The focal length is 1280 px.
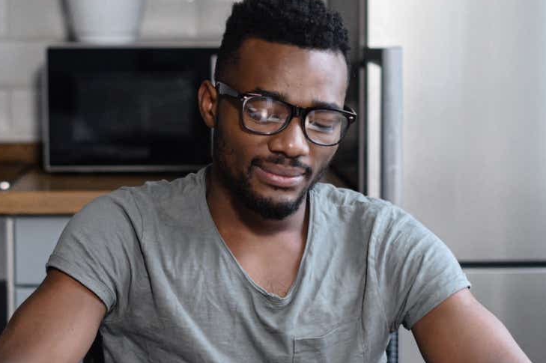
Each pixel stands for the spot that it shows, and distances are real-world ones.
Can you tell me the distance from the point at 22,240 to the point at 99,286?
100 centimetres

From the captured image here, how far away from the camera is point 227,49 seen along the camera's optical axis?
6.06 ft

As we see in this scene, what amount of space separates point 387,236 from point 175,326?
1.07 feet

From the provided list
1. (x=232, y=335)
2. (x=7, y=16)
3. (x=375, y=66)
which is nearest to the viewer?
(x=232, y=335)

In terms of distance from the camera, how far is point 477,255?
2.71 m

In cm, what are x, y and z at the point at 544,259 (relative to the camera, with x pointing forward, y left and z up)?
(273, -57, -16)

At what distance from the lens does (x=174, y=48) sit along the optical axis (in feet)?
9.62

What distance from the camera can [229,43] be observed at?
72.4 inches

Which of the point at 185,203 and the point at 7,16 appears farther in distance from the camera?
the point at 7,16

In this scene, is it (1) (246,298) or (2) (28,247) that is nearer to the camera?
(1) (246,298)

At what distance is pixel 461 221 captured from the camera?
106 inches

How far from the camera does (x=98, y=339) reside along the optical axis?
1802 millimetres

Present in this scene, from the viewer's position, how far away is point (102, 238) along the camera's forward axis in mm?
1754

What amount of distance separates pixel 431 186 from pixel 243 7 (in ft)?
3.15

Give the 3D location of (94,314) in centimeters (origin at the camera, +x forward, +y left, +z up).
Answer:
(172, 24, -18)

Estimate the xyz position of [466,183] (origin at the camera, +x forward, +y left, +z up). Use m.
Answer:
(2.69, -0.40, 0.00)

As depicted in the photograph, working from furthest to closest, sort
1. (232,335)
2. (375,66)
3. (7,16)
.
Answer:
(7,16) > (375,66) > (232,335)

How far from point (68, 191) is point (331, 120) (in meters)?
1.03

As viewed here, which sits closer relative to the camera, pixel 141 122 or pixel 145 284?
pixel 145 284

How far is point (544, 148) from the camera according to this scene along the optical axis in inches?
106

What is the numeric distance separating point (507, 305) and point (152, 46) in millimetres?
979

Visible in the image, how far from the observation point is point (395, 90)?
8.25 feet

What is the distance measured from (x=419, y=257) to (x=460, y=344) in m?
0.14
